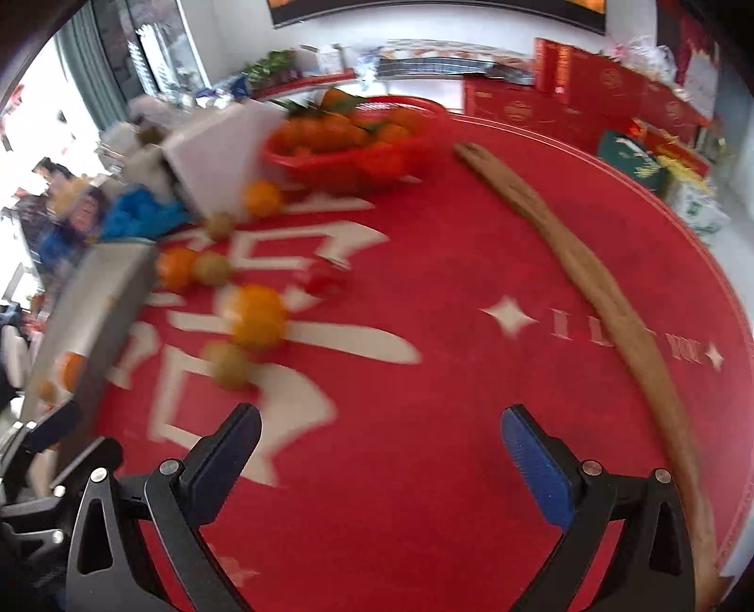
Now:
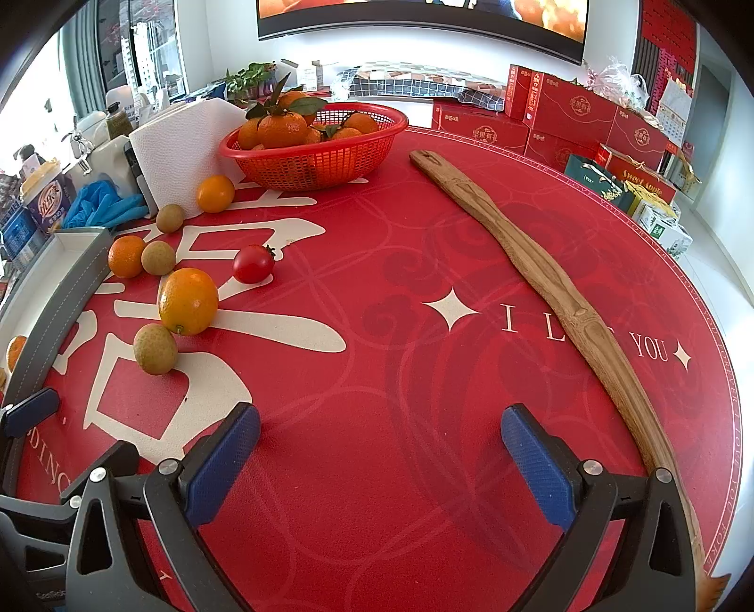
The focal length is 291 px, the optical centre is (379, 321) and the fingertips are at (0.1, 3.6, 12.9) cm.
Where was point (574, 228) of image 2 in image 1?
[615, 221]
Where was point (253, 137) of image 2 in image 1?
[297, 140]
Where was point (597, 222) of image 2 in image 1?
[637, 215]
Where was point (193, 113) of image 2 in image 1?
[229, 120]
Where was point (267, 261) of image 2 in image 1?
[332, 273]
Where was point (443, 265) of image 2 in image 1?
[498, 270]
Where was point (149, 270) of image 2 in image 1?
[204, 281]
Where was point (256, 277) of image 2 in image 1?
[322, 289]
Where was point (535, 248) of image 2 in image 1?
[582, 250]
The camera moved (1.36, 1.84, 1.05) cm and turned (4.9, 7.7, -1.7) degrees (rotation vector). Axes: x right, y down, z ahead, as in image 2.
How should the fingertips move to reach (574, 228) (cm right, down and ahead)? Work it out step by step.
Same point in image 1: (615, 221)
Lens distortion: too large to triangulate
Depth ≈ 20.0 cm
Right of the camera ≈ 16.7 cm
Down from the camera ≈ -8.0 cm
Offset = (right, down, depth) - fingertips = (16.7, -8.0, 20.0) - (0.1, 3.6, 12.9) = (16.6, -11.6, 7.1) cm
Between the fingers? no
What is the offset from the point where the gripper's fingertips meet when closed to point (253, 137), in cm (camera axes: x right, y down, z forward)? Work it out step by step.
Same point in image 1: (297, 140)
Lens distortion: too large to triangulate
Depth ≈ 20.1 cm
Right of the camera ≈ -11.1 cm
Down from the camera ≈ -16.2 cm
Offset = (right, down, depth) - fingertips = (-11.1, -16.2, 20.1) - (0.1, 3.6, 12.9) = (-11.2, -19.8, 7.2) cm
Between the fingers? no
